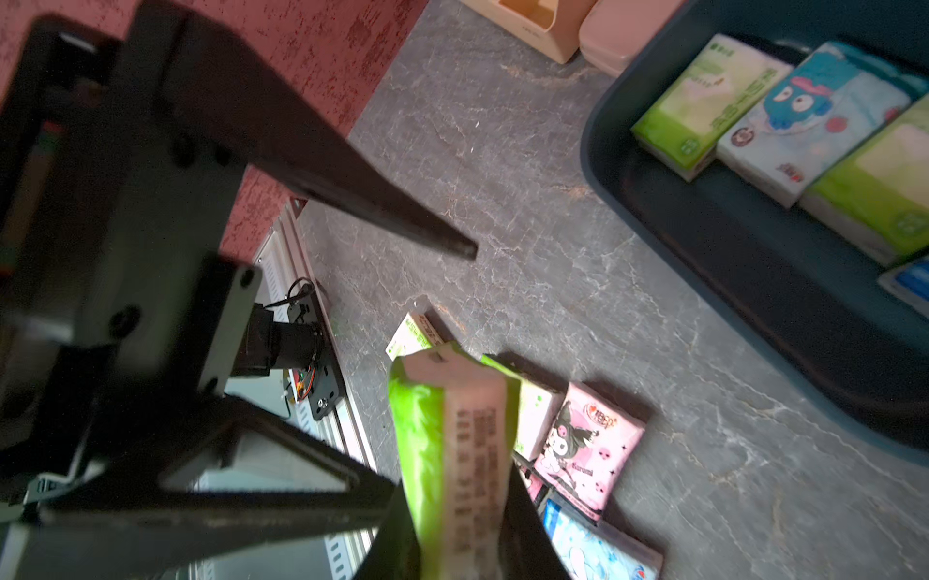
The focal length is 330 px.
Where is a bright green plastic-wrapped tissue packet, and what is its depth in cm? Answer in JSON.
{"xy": [447, 431], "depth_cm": 6.3}
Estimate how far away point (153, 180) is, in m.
0.070
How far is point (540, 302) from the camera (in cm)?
29.9
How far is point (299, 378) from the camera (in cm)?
48.6
